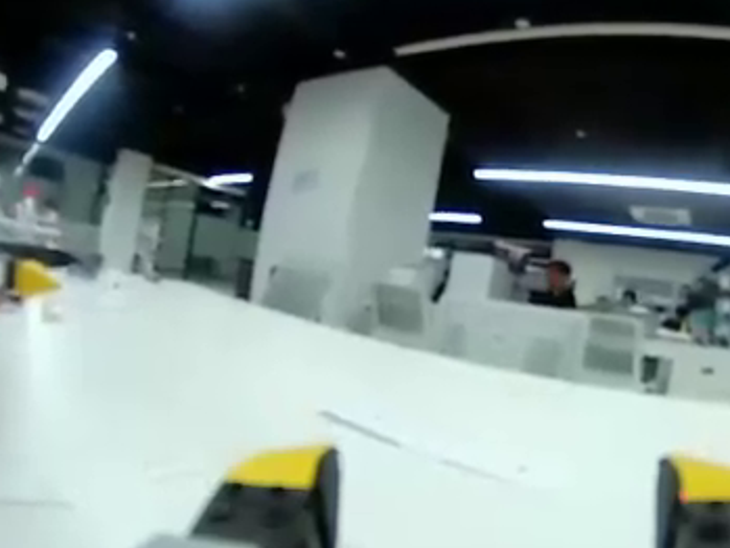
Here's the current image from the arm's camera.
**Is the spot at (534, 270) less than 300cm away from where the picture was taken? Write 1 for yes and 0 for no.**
0

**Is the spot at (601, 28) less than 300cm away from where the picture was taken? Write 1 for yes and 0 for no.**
1

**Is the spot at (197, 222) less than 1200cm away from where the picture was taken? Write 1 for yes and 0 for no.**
1

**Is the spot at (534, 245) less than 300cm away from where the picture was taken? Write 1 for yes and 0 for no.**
0

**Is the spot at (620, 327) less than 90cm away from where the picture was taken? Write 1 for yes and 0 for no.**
0

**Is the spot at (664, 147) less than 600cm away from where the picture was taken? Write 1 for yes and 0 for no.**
1

